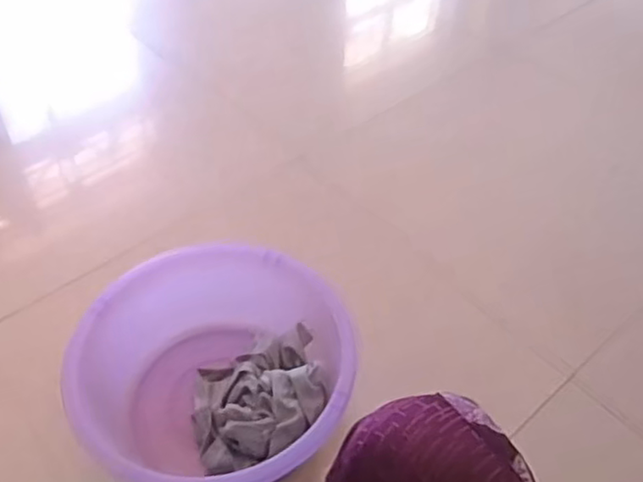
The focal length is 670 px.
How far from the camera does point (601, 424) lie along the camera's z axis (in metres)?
0.92

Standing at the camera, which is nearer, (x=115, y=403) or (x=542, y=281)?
(x=115, y=403)

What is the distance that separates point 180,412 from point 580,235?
655 millimetres

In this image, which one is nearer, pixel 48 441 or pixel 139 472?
pixel 139 472

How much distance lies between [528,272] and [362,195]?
32.4 centimetres

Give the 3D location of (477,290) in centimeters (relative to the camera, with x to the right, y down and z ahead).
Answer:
(24.1, 7.6, 103.9)

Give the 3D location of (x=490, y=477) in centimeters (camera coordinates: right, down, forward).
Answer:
(9.7, 13.5, 38.5)

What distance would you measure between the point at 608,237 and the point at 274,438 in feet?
1.94

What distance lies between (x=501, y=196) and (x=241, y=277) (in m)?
0.52

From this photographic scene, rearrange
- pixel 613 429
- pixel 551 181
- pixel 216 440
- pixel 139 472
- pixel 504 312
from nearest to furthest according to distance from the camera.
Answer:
1. pixel 139 472
2. pixel 216 440
3. pixel 613 429
4. pixel 504 312
5. pixel 551 181

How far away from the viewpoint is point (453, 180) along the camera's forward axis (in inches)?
50.48

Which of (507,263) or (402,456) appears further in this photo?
(507,263)

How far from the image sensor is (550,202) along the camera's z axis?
1107 mm

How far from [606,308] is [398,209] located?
1.242 ft

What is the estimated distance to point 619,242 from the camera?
0.99 meters

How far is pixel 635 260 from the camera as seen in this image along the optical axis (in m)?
0.97

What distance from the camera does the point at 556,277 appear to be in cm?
102.5

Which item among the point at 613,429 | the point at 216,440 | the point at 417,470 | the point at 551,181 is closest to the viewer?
the point at 417,470

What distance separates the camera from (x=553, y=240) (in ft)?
3.48

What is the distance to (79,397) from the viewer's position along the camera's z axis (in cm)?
75.3

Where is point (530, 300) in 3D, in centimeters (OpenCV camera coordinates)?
(32.1, 9.1, 102.7)

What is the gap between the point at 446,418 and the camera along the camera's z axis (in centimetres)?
40.4

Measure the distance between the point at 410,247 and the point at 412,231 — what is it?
3.5 cm
